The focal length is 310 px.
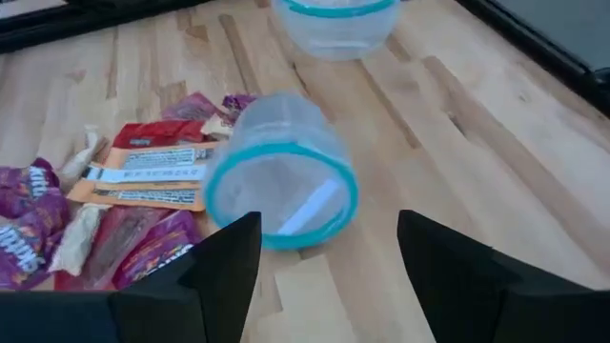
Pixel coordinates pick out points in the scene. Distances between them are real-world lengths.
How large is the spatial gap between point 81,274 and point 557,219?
0.397 metres

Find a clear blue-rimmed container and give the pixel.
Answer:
[281,171]

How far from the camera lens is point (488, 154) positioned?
0.296m

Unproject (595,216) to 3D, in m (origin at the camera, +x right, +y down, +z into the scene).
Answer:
(0.243, 0.036, 0.252)

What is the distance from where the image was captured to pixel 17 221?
0.262m

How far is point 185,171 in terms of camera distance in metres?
0.298

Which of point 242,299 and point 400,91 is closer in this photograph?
point 242,299

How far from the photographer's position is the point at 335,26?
342mm

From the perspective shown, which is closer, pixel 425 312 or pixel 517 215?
pixel 425 312

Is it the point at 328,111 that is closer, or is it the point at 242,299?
the point at 242,299

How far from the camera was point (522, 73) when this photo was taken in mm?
355

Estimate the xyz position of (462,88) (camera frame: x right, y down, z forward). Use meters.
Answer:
(0.185, -0.097, 0.350)

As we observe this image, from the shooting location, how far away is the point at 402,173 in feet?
0.963

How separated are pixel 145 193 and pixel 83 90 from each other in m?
0.225

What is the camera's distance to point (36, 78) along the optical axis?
1.430 feet

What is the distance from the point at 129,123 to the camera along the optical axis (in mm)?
360

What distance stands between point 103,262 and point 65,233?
4.4 centimetres

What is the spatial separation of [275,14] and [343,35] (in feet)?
0.560
